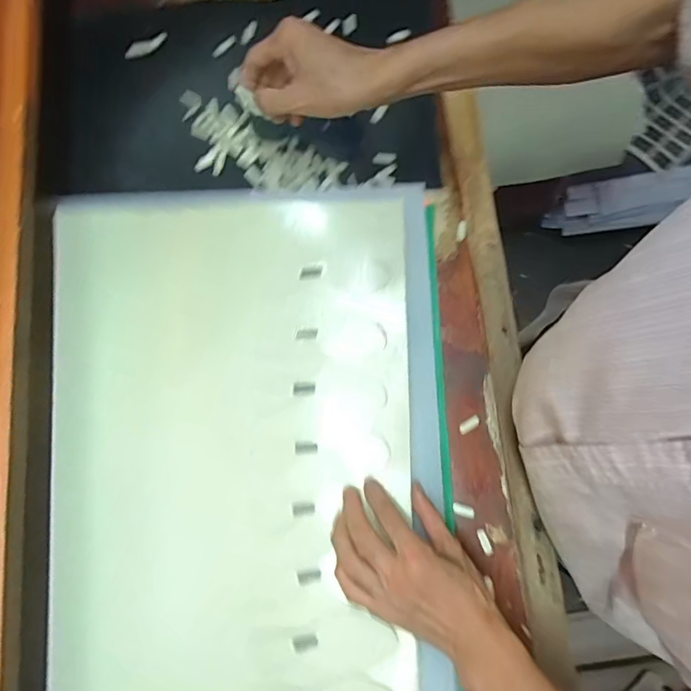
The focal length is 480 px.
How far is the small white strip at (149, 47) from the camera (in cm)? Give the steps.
Endpoints: (124, 54), (166, 39)
Actual span ≈ 5.7 cm
Span in pixels = √((166 - 124)² + (54 - 39)²) = 45 px
Depth = focal length · actual span / span in pixels = 480 · 5.7 / 45 = 60.8 cm
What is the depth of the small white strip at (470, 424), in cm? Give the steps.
Endpoints: (459, 431), (479, 418)
Actual span ≈ 2.5 cm
Span in pixels = √((479 - 459)² + (431 - 418)²) = 24 px
Depth = focal length · actual span / span in pixels = 480 · 2.5 / 24 = 50.0 cm
